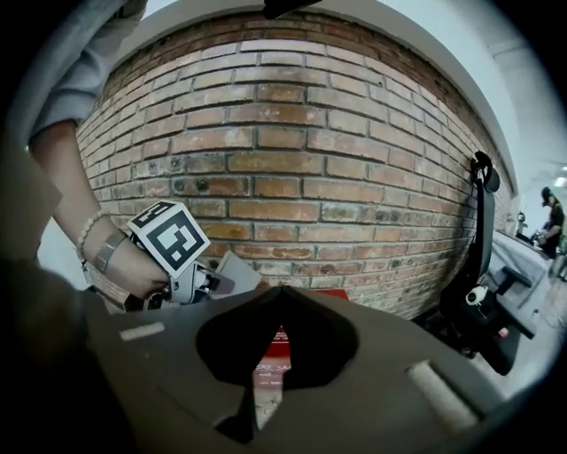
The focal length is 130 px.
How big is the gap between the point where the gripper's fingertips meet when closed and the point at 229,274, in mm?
176

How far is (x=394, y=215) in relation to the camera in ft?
1.171

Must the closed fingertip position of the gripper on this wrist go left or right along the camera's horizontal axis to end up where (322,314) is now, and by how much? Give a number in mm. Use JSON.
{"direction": "right", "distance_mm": 27}

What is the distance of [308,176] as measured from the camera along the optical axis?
0.319 m

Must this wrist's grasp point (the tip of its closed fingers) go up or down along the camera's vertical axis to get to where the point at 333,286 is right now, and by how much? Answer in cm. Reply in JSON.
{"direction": "down", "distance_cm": 17.2}

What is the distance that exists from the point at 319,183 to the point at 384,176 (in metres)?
0.200

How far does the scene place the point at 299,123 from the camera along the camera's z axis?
27.8 cm

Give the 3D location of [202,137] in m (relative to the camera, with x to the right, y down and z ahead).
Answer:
(-0.210, -0.218, 0.277)

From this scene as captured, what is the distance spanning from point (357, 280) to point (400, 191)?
0.333m

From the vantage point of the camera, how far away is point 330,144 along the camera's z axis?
29.4 centimetres

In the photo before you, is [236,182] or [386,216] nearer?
[236,182]

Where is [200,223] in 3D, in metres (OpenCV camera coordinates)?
(-0.238, 0.000, 0.343)

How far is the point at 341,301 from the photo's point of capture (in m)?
0.073

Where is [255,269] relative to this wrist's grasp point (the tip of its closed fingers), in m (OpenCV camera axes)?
(-0.082, 0.088, 0.287)

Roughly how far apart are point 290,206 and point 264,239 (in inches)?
4.58

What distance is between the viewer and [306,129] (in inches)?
11.16

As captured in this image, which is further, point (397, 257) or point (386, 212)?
point (397, 257)

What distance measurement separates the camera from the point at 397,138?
28.5 cm

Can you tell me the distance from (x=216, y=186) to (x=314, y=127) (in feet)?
0.937

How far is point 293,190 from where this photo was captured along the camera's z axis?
327 millimetres

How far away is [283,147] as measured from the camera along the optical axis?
295 mm

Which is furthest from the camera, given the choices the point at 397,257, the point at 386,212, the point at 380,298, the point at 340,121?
the point at 380,298

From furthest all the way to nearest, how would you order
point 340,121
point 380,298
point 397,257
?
1. point 380,298
2. point 397,257
3. point 340,121

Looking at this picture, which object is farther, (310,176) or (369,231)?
(369,231)

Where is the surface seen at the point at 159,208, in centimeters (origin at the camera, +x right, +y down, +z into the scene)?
(-15.4, -1.8, 13.0)

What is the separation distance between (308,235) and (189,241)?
0.951ft

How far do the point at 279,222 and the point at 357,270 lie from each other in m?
0.319
